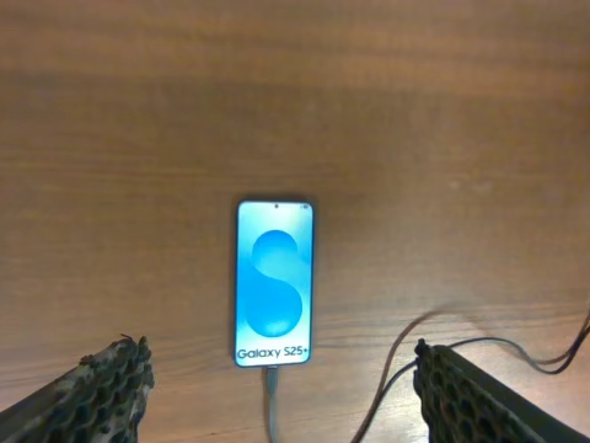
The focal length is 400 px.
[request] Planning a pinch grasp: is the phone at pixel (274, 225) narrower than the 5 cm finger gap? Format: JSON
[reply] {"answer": false}
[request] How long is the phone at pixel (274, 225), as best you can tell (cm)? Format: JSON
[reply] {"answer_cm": 15.7}
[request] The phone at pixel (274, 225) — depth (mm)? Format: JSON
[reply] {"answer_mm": 383}
